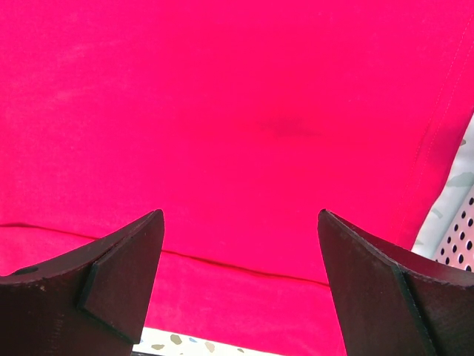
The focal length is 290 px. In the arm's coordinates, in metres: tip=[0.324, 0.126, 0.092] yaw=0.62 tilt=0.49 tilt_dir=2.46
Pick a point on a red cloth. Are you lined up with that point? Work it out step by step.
Red cloth: at (241, 118)
Where the gripper would land: (256, 164)
Error right in the picture ~ -0.012 m
Error up in the picture ~ 0.035 m
Picture right, in the arm's axes = (cos(yaw), sin(yaw)) = (cos(0.62), sin(0.62)) = (0.814, 0.581)
Picture up, in the arm's axes = (-sin(yaw), cos(yaw)) = (-0.581, 0.814)
Move = error right * picture right + error up * picture up = -0.012 * (0.814, 0.581) + 0.035 * (-0.581, 0.814) = (-0.030, 0.022) m
Goal = tip + move = (0.324, 0.126) + (-0.030, 0.022) = (0.294, 0.148) m
Distance to move = sqrt((-0.030)**2 + 0.022**2) = 0.037 m
Lined up (within 0.02 m)? 0.037 >= 0.02, so no
